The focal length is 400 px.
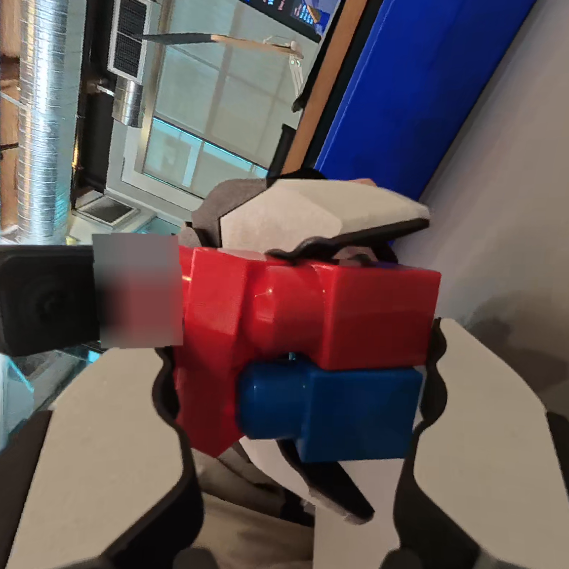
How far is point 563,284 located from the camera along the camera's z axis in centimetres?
16.4

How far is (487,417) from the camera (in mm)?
79

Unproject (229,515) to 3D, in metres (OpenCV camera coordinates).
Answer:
(-0.061, 0.266, 0.419)

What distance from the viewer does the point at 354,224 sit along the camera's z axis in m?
0.111

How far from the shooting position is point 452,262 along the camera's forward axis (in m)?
0.275

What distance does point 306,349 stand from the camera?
0.117 meters

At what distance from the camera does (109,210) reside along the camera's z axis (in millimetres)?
5094

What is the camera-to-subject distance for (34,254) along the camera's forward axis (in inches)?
6.57

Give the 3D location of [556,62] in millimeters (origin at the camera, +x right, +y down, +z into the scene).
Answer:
(169, -132, 262)

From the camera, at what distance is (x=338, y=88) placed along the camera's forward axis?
30.47 inches

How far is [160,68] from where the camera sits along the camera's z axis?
5.200 m
